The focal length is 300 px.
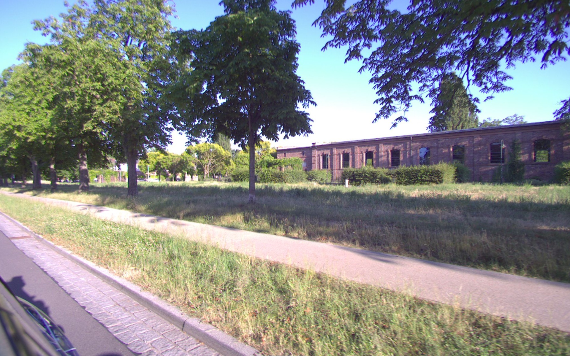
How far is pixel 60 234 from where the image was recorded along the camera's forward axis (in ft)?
25.9

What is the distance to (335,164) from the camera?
171 feet

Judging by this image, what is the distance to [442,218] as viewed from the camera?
297 inches

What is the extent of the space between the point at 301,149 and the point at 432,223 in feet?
166

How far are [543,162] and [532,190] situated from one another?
64.2 ft

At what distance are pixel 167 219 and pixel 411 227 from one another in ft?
25.3

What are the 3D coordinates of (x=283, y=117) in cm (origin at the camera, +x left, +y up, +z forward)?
(-9, 172, 881)

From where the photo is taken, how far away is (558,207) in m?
9.96

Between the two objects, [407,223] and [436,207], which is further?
[436,207]

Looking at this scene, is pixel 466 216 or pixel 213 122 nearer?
pixel 466 216

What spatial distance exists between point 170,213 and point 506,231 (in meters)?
10.2

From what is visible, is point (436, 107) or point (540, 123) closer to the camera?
point (436, 107)

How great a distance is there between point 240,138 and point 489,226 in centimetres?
911

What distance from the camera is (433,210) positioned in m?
9.61

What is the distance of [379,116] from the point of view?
8.38 m

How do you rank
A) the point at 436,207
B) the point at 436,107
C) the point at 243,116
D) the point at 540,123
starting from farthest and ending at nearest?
the point at 540,123 → the point at 243,116 → the point at 436,207 → the point at 436,107

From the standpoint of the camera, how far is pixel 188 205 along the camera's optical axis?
42.7 ft

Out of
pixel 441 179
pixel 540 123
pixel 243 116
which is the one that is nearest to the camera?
pixel 243 116

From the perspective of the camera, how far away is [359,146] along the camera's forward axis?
49043 mm

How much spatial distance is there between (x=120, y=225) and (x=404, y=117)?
9035mm

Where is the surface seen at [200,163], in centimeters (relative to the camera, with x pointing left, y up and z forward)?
(1859, 297, 6868)

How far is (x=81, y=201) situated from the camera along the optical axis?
18235 mm

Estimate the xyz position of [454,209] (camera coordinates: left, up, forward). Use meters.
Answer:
(-6.00, -1.07, 10.23)
